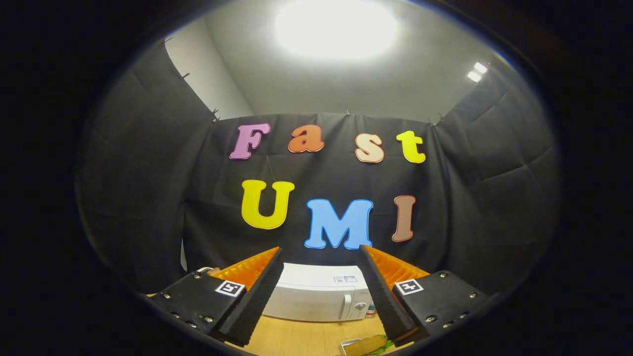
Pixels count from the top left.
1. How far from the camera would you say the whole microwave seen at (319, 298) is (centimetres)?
approximately 41.4 cm
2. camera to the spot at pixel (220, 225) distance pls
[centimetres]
approximately 77.8 cm
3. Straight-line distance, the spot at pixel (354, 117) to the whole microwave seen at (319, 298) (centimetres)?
approximately 121.0 cm
